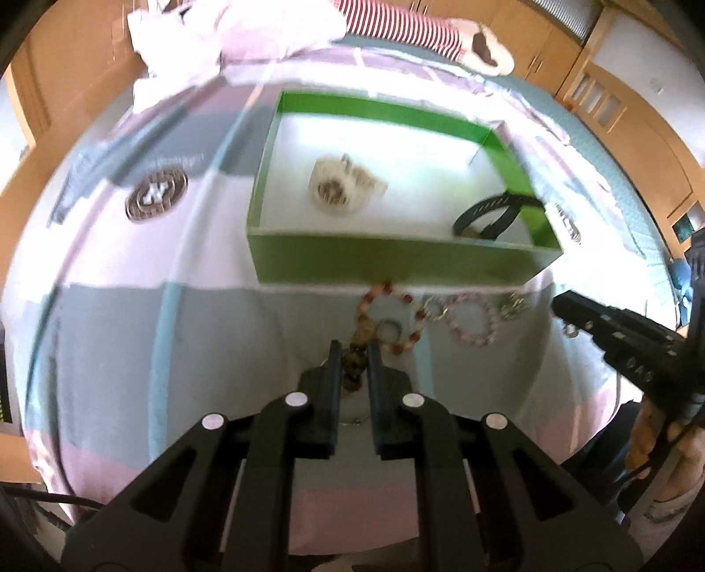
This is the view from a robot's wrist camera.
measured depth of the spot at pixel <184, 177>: 246 mm
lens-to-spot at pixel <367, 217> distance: 260 mm
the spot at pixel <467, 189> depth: 314 mm
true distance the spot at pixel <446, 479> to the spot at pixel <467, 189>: 339 mm
